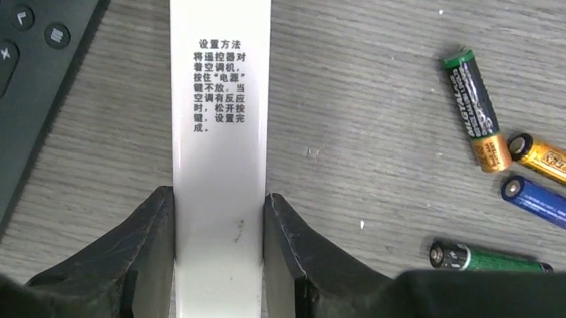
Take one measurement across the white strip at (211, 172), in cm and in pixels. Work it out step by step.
Physical span ≈ 2.8 cm
Endpoints: (174, 172), (265, 172)
Span in pixels = 265 - 174 = 91 px
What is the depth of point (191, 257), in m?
0.138
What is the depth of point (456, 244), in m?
0.160
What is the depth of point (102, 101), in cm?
15.3
